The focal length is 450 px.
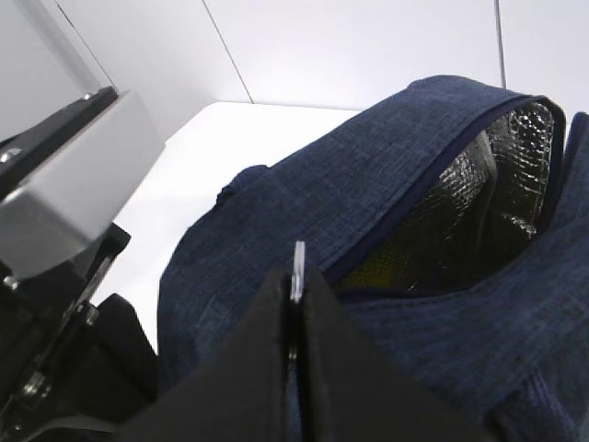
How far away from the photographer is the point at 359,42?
0.536 m

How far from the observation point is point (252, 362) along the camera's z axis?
0.253ft

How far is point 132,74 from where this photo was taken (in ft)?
3.161

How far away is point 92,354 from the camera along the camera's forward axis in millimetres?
157

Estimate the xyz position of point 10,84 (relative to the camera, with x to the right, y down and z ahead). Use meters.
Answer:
(-0.561, -0.235, 0.892)

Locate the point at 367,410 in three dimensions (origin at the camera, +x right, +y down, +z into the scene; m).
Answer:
(0.010, 0.028, 0.062)

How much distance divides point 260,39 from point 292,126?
12.8 centimetres

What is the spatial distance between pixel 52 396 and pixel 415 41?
46.6cm

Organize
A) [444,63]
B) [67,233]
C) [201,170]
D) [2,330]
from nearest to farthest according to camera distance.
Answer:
1. [67,233]
2. [2,330]
3. [444,63]
4. [201,170]

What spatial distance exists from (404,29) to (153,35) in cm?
49.6

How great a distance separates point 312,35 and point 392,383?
1.825 ft

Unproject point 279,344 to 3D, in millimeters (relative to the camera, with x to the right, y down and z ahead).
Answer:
(-3, 26, 84)

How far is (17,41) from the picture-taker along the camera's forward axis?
2.904ft

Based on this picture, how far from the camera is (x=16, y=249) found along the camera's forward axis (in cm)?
10.2

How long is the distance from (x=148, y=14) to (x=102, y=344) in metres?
0.725

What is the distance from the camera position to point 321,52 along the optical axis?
1.924ft

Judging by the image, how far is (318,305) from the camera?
97 millimetres

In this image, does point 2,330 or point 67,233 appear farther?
point 2,330

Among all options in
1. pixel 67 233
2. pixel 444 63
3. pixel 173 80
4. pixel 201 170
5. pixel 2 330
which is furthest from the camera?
pixel 173 80

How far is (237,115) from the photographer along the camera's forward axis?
764mm

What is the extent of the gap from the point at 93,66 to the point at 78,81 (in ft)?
0.148

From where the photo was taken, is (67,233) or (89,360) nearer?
(67,233)

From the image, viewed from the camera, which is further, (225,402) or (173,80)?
(173,80)
